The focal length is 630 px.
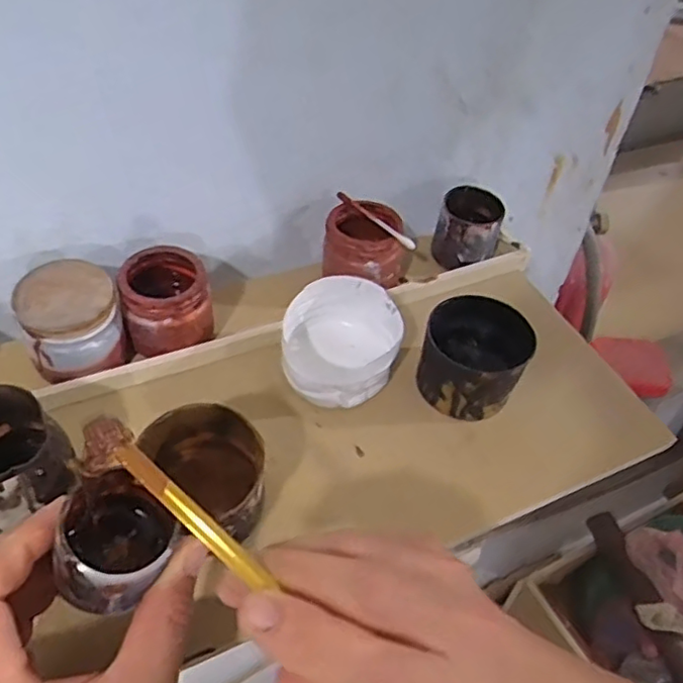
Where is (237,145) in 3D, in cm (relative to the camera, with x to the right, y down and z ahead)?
(-6.7, -12.7, 41.0)

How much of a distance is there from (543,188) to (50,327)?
43.5 centimetres

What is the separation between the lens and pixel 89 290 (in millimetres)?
373

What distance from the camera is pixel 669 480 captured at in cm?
133.3

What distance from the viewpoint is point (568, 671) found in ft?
1.06

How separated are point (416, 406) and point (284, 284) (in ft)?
0.46

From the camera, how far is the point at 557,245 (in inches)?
25.37

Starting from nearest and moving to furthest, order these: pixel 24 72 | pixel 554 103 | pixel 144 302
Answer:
pixel 24 72
pixel 144 302
pixel 554 103

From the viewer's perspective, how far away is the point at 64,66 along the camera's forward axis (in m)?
0.34

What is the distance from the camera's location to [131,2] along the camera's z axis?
0.33 meters

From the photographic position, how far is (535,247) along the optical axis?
0.65m

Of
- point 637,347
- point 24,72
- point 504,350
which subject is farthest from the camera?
point 637,347

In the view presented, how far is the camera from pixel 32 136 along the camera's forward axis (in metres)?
0.36

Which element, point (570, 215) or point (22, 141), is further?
point (570, 215)

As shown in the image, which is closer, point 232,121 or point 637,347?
point 232,121

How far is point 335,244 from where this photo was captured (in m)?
0.43

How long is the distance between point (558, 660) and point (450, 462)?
0.12 meters

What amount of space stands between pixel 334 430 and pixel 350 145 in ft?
0.67

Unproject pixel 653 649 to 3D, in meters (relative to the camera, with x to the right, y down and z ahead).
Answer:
(0.463, 0.457, 0.940)

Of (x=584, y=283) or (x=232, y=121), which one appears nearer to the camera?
(x=232, y=121)

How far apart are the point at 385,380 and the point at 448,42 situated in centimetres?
23.3

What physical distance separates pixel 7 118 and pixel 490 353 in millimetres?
323

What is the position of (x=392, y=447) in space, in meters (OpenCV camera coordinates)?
(0.031, 0.065, 0.391)
